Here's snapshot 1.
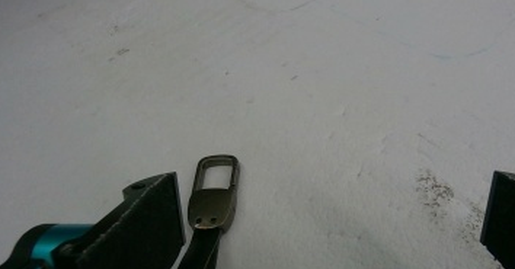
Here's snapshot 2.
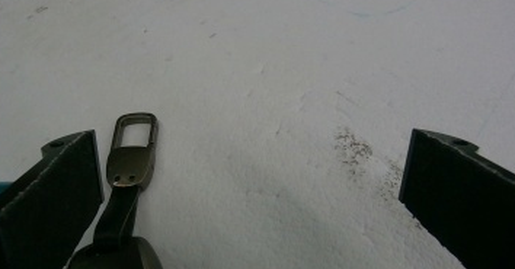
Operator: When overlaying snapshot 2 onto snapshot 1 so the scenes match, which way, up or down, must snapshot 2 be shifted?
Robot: down
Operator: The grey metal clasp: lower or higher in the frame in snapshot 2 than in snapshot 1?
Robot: higher
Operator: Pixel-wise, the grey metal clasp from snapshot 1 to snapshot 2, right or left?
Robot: left
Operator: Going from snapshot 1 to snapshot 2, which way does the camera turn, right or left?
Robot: right
